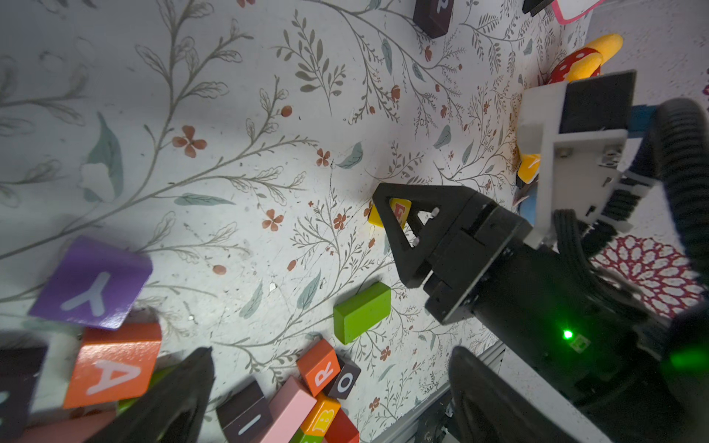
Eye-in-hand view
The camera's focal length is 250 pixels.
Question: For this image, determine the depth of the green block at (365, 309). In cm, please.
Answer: 22.0cm

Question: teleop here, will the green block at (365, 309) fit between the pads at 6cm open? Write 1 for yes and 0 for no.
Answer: 1

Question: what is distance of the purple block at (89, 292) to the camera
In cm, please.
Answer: 10.4cm

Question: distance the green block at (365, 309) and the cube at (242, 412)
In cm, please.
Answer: 11.3cm

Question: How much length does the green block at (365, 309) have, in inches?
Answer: 2.4in

